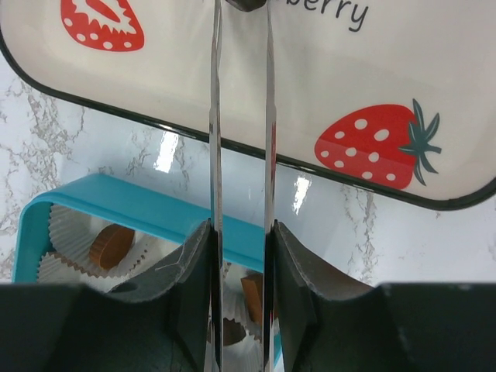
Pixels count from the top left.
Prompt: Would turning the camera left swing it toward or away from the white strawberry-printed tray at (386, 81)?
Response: Away from

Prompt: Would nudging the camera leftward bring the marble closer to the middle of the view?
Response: No

